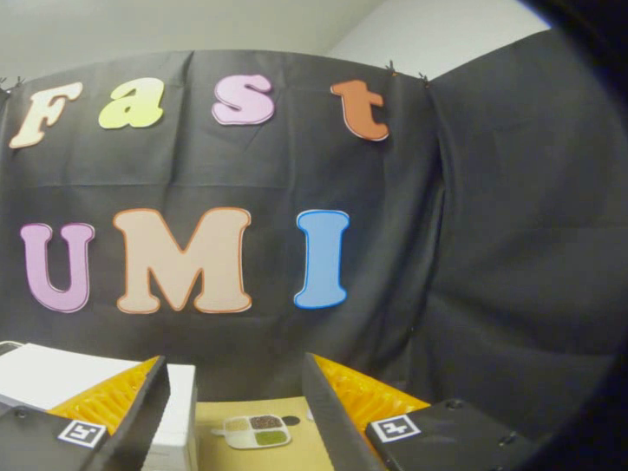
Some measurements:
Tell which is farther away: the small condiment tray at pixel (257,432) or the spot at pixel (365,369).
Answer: The spot at pixel (365,369)
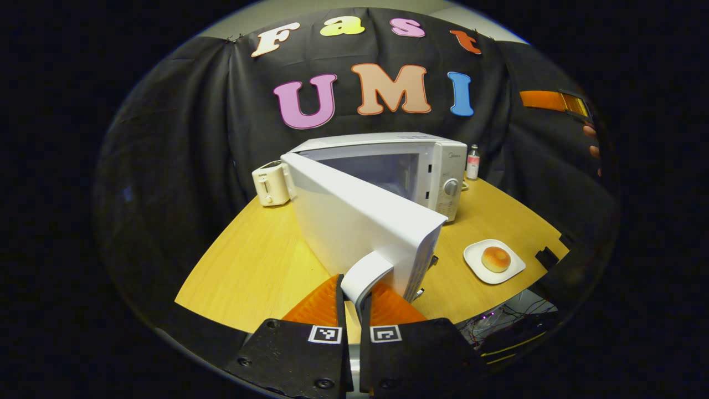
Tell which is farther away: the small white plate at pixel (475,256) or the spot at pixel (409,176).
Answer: The spot at pixel (409,176)
